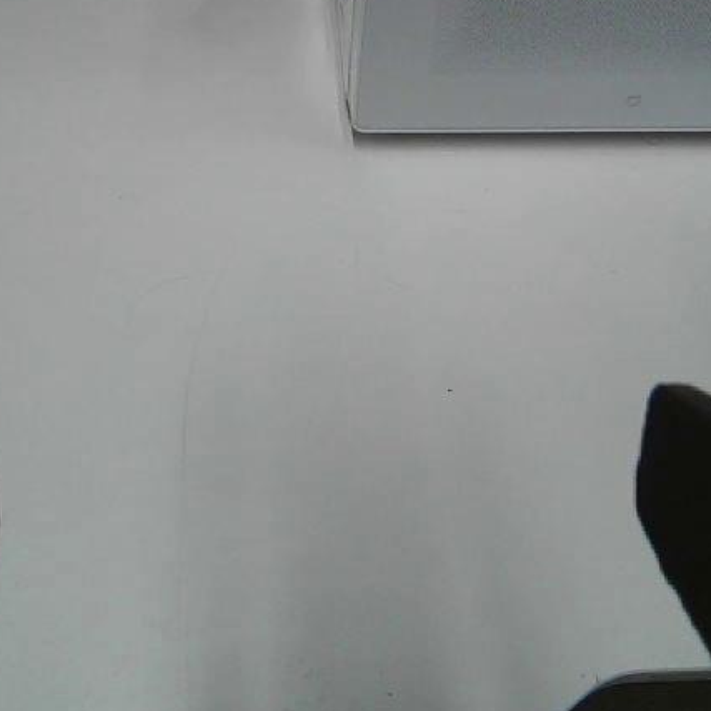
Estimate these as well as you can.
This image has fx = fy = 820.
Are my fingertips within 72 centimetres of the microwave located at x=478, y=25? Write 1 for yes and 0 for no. 1
